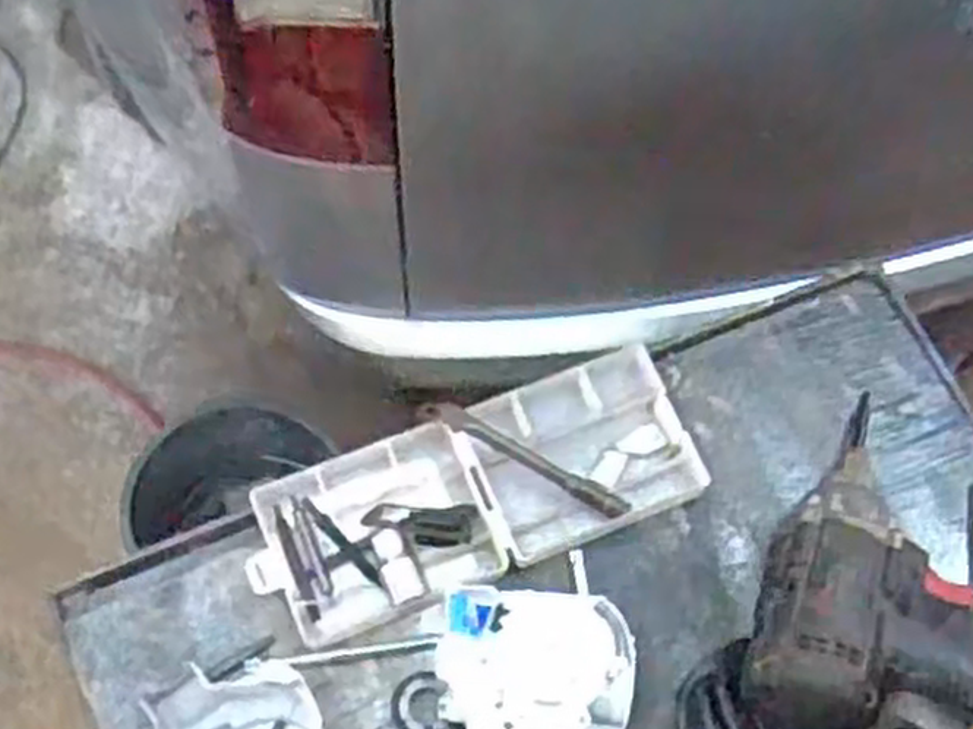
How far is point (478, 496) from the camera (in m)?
0.573
